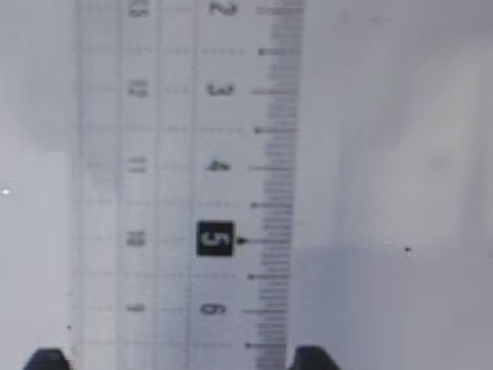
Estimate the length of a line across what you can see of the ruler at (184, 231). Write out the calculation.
True span ≈ 2.8 cm
Edge pixels: (72, 231), (292, 231)
Span in the image = 292 - 72 = 220 px
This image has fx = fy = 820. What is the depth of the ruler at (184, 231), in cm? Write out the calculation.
Depth = focal length * true span / span in the image = 820 * 2.8 / 220 = 10.4 cm
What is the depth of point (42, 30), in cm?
16.1
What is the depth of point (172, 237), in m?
0.10
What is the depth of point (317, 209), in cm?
16.8
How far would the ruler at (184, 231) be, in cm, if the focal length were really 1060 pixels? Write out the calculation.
Depth = focal length * true span / span in the image = 1060 * 2.8 / 220 = 13.5 cm
